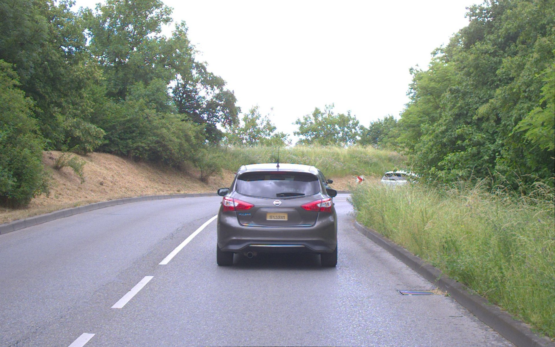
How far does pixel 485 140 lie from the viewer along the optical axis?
22108 millimetres

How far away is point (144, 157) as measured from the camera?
48.4 m

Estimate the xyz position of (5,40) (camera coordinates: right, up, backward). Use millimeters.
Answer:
(-9042, 4290, -33183)

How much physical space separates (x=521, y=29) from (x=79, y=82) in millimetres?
20515

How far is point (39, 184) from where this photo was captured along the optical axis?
2616 centimetres

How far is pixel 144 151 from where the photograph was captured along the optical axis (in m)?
48.2

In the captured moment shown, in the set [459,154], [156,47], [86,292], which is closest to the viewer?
[86,292]

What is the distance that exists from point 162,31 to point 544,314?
49014 mm

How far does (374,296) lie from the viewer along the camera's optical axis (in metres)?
11.6

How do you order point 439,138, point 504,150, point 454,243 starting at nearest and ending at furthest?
1. point 454,243
2. point 504,150
3. point 439,138

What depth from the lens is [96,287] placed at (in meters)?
12.1

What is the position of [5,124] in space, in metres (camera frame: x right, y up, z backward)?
(-7.42, 1.24, -27.21)

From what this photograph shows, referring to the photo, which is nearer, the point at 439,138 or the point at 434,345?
the point at 434,345

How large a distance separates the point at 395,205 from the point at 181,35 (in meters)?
35.8

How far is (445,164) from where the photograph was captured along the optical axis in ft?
87.5

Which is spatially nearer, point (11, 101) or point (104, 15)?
point (11, 101)

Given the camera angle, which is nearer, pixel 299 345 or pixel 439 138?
pixel 299 345

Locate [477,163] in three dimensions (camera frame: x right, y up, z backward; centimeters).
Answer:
(454, 14, -2225)

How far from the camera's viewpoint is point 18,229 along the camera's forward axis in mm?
19972

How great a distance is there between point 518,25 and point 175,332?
53.1 feet

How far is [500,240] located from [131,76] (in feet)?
144

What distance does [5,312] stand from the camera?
9953mm

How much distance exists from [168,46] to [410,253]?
129ft
